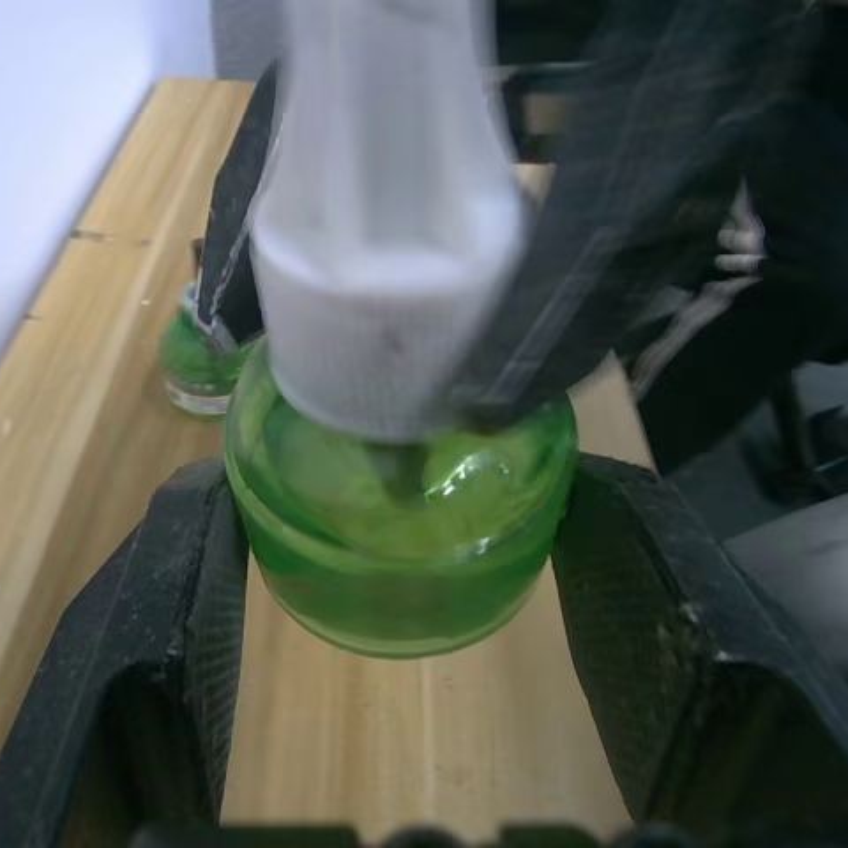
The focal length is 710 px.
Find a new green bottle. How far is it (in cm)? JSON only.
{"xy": [396, 513], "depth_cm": 7.3}
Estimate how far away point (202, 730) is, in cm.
6.3
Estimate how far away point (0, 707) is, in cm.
22.0
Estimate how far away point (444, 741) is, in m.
0.21
